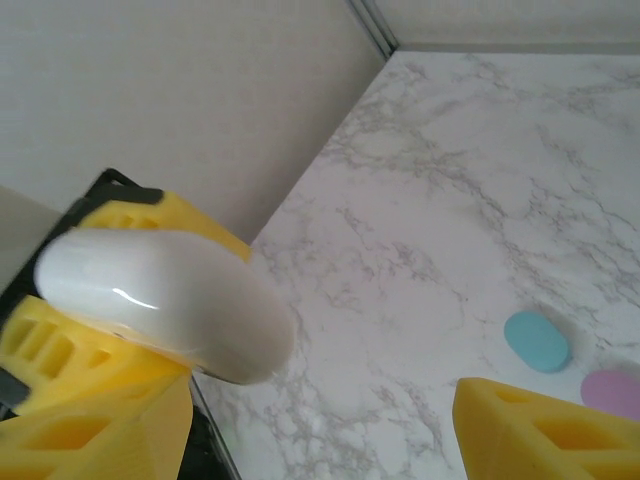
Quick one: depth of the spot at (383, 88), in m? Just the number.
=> 0.727
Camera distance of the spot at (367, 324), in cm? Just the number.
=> 50.4
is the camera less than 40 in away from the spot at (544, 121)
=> Yes
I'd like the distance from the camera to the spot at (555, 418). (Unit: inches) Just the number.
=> 2.7
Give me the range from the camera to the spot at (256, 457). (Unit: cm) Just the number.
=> 51.0
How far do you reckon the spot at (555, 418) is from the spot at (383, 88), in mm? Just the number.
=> 733
